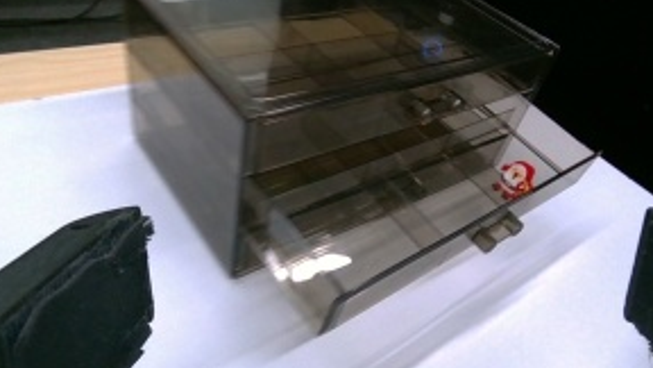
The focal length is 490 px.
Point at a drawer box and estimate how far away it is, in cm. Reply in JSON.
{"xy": [336, 85], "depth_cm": 22.5}
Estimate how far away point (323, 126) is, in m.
0.224
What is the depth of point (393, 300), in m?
0.277
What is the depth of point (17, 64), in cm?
36.6
